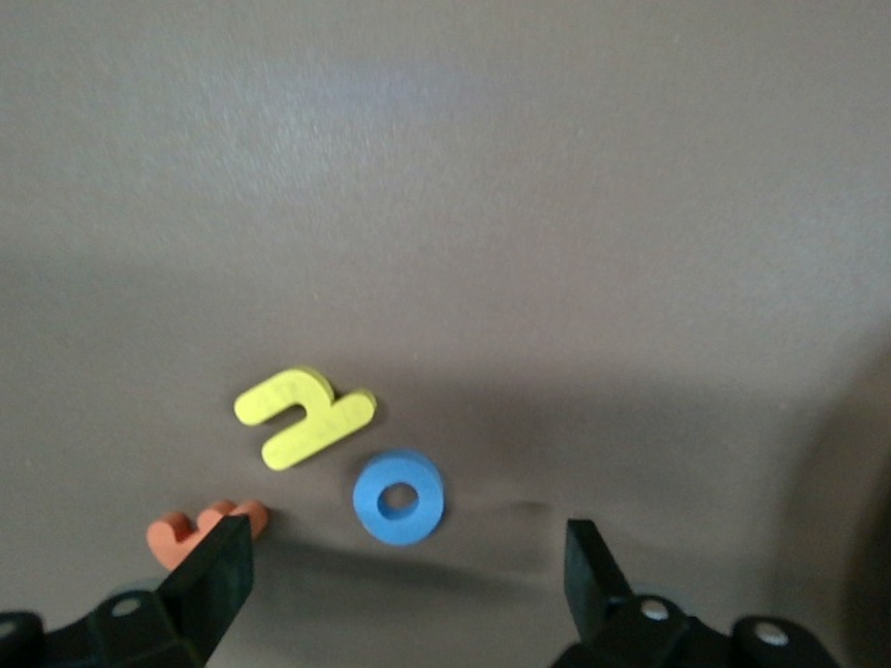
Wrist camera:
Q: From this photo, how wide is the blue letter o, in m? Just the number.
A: 0.025
